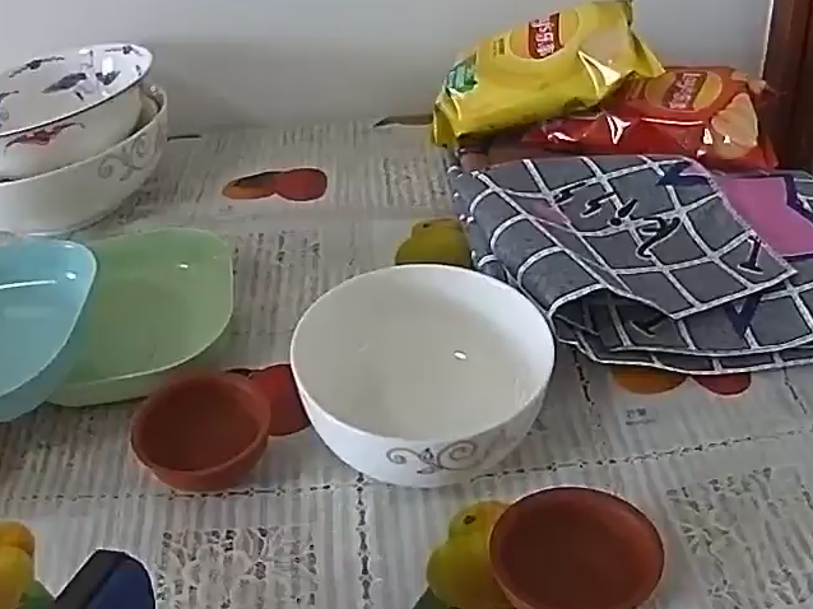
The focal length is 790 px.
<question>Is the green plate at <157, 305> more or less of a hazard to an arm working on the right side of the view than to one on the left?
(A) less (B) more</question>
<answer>A</answer>
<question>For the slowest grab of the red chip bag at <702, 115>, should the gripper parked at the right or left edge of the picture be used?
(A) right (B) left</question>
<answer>B</answer>
